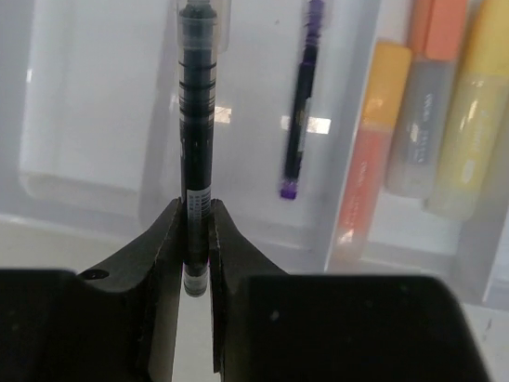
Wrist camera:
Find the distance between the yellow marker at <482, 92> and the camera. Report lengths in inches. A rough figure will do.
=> About 7 inches
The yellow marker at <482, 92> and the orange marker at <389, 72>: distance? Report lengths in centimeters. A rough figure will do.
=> About 5 centimeters
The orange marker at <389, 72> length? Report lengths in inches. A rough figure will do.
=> About 5 inches
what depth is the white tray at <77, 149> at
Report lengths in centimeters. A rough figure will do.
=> About 23 centimeters
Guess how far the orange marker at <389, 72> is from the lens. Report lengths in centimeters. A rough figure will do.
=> About 19 centimeters
